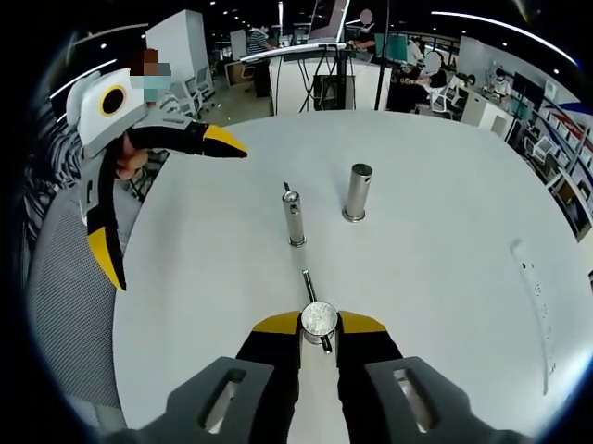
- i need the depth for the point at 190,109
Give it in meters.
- That's 1.605 m.
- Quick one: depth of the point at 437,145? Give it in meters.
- It's roughly 0.332 m from the lens.
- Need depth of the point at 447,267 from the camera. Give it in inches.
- 6.8 in, roughly.
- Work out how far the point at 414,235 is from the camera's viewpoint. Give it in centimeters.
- About 20.0 cm.
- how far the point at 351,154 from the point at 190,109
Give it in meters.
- It comes to 2.249 m.
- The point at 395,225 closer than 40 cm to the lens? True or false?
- True
